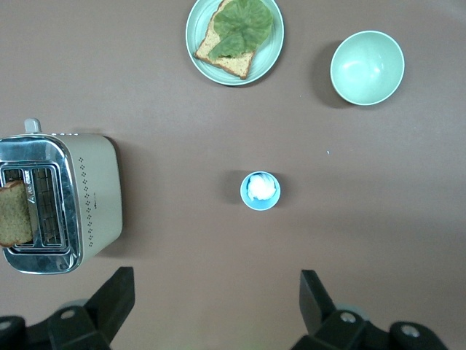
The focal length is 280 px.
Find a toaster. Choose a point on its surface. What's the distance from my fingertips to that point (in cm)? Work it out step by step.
Where the fingertips would meet: at (217, 285), depth ≈ 16.4 cm
Toaster: at (68, 170), depth ≈ 47.3 cm
Forward = object depth - fingertip depth = 47.3 - 16.4 = 30.9 cm
Right of the fingertips ≈ -27.1 cm
Down from the fingertips ≈ -7.4 cm
Total distance = √(forward² + right² + down²) = √(30.9² + (-27.1)² + (-7.4)²) = 41.8 cm
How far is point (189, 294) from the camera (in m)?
0.681
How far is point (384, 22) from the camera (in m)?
0.560
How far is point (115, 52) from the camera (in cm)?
60.9
